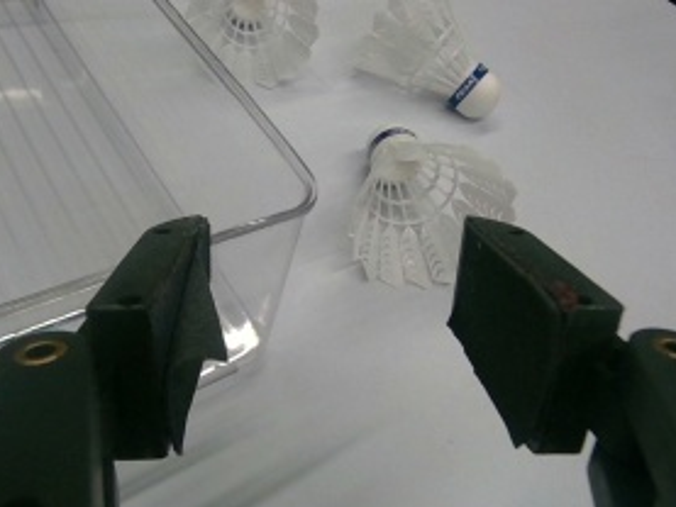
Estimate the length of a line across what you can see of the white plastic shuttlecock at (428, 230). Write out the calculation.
Physical size ≈ 5.8 cm
Edges: (416, 283), (450, 143)
Size in the image = √((450 − 416)² + (283 − 143)²) = 144 px
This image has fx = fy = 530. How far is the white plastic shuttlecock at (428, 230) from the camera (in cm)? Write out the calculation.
Depth = focal length × physical size / size in the image = 530 × 5.8 / 144 = 21.3 cm
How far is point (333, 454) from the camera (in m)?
0.175
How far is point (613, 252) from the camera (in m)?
0.262
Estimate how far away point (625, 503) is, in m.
0.071
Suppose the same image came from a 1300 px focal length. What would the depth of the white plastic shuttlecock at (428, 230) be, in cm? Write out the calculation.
Depth = focal length × physical size / size in the image = 1300 × 5.8 / 144 = 52.4 cm
